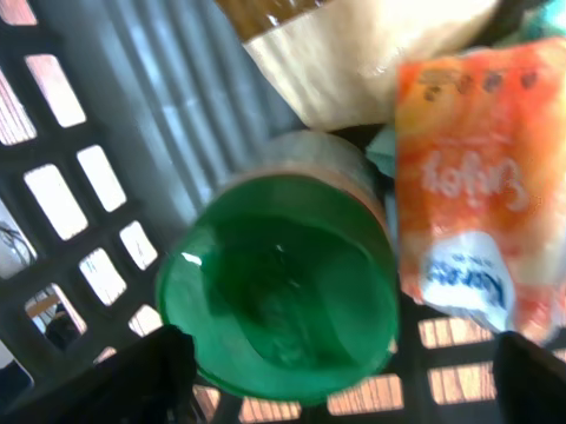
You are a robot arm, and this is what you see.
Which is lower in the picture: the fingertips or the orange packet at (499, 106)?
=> the fingertips
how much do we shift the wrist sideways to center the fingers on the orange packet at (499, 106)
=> 39 millimeters right
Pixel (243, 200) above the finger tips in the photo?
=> yes
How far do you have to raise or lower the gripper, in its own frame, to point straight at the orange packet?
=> 55 millimeters up
